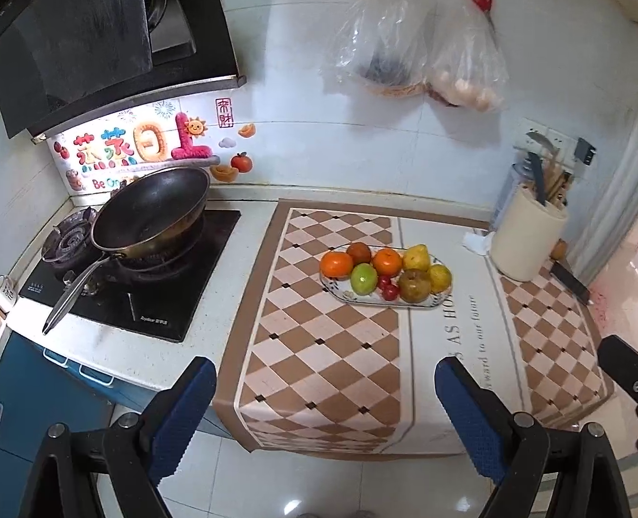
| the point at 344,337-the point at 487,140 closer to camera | the point at 344,337 |
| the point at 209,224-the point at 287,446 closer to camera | the point at 287,446 |
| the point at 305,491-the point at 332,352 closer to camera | the point at 332,352 |
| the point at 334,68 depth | 53.3 centimetres |
